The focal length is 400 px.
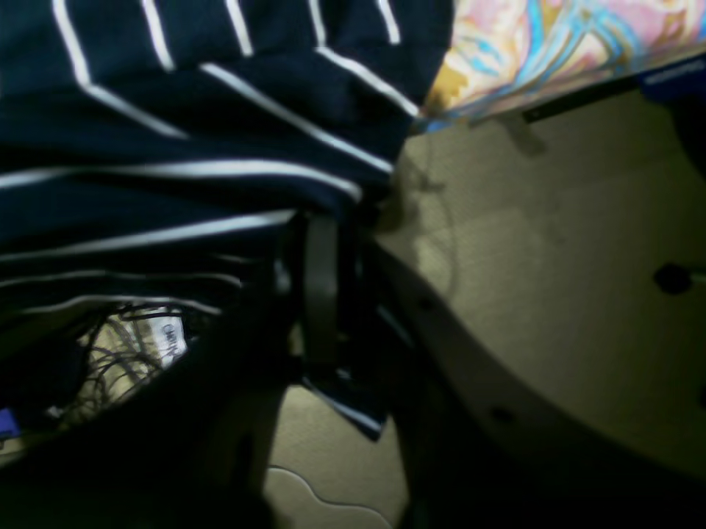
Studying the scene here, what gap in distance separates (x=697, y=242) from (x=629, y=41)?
3.648 ft

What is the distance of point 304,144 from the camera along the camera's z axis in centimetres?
13.5

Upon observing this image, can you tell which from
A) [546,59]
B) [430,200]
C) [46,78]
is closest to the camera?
[46,78]

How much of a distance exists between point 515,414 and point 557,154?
3.292ft

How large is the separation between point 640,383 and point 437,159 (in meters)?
0.773

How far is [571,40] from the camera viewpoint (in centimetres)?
16.5

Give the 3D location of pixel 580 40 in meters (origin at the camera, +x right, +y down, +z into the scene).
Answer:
(0.092, -0.090, 0.166)

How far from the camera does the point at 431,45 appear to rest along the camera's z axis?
0.473 feet

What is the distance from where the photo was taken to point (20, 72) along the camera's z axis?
119 millimetres

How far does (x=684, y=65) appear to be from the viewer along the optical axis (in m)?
0.241

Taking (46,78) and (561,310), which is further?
(561,310)

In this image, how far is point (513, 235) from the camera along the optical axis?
0.929 metres

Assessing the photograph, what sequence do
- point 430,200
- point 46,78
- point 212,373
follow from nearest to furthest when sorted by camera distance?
point 212,373 → point 46,78 → point 430,200

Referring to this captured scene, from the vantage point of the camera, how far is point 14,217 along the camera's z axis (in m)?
0.121

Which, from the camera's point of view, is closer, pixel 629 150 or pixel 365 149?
pixel 365 149

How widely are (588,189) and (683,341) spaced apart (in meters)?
0.480

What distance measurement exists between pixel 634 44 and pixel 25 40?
0.752ft

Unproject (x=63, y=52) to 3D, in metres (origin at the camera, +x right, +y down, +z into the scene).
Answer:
(-0.091, -0.067, 0.122)

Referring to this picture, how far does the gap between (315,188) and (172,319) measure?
0.789m

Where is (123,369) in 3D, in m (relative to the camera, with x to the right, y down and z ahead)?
(-0.485, 0.221, 0.827)

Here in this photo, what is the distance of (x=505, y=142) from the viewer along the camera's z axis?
0.898 metres

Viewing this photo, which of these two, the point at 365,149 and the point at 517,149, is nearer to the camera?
the point at 365,149

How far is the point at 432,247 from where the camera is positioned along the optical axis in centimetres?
90.2
